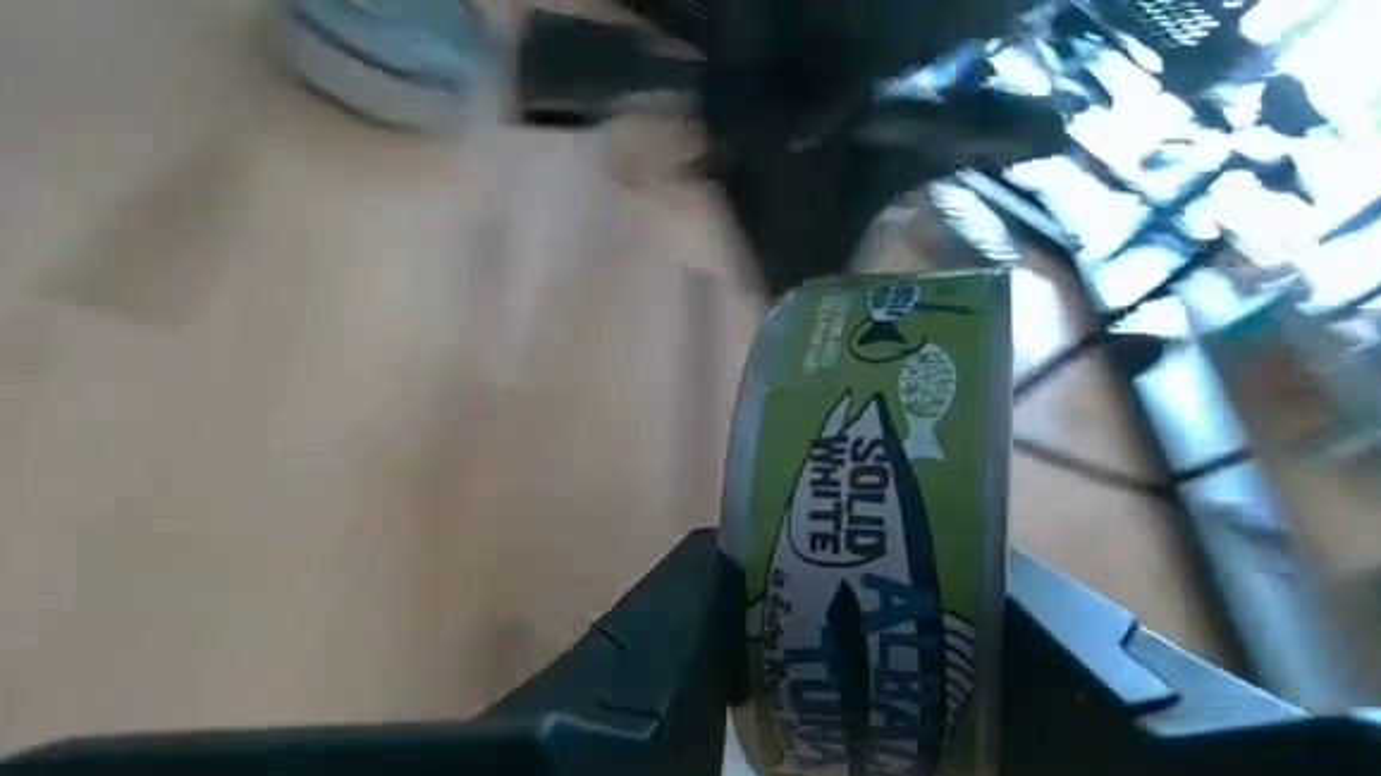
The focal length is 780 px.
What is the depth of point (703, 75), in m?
0.218
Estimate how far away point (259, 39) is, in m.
0.322
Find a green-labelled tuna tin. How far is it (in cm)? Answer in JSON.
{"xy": [873, 526], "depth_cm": 8.5}
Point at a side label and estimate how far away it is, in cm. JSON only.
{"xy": [861, 481], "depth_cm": 8.7}
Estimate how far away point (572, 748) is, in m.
0.042
